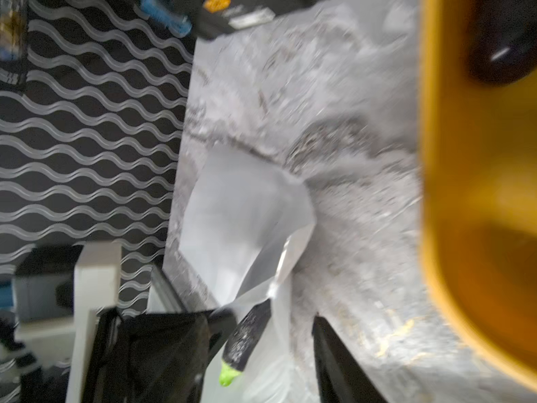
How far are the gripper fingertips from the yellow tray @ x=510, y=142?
That's about 198 millimetres.
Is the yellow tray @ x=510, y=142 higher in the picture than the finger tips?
Yes.
